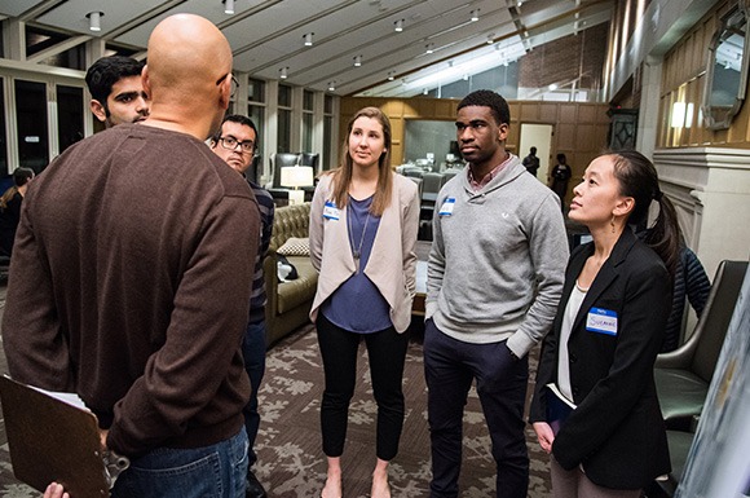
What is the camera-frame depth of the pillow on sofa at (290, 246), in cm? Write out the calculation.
Opposite edges: (276, 250), (309, 250)
True size across the view ≈ 32.1 cm
Apparent size = 309 - 276 = 33 px
Focal length ≈ 570 px
Distance from the camera = focal length * true size / apparent size = 570 * 32.1 / 33 = 554.5 cm
